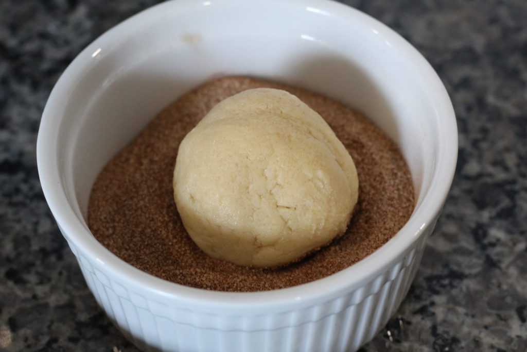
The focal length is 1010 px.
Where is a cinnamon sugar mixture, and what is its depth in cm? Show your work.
Pixel: (164, 235)
Edges: (88, 211), (412, 187)
Size in pixels = √((412 - 88)² + (211 - 187)²) = 325 px
Real size ≈ 7.1 cm
Distance = focal length · real size / size in pixels = 1010 · 7.1 / 325 = 22.1 cm
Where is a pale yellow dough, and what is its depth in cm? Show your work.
Pixel: (263, 180)
Edges: (175, 172), (356, 189)
Size in pixels = √((356 - 175)² + (189 - 172)²) = 182 px
Real size ≈ 3.7 cm
Distance = focal length · real size / size in pixels = 1010 · 3.7 / 182 = 20.5 cm
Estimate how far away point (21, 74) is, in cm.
27.9
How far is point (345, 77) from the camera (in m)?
0.241
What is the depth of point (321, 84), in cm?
24.6
